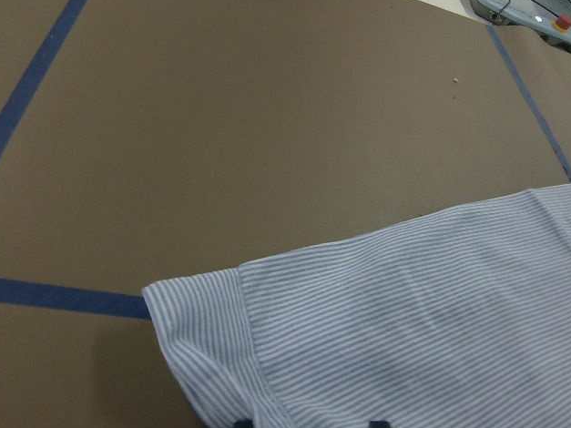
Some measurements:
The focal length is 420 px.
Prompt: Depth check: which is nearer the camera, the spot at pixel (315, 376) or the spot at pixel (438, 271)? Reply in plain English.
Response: The spot at pixel (315, 376), I think.

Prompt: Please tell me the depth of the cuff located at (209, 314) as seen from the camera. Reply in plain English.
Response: I'd say 17.5 cm.

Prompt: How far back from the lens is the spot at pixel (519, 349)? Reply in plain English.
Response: I'd say 22.8 cm.

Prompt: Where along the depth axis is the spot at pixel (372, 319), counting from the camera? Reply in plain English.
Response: It's 20.7 cm away.

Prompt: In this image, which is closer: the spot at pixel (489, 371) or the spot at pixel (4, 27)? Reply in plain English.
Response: That would be the spot at pixel (489, 371).

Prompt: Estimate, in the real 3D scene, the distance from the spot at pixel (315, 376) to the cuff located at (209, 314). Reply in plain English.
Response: 5.3 cm or so.

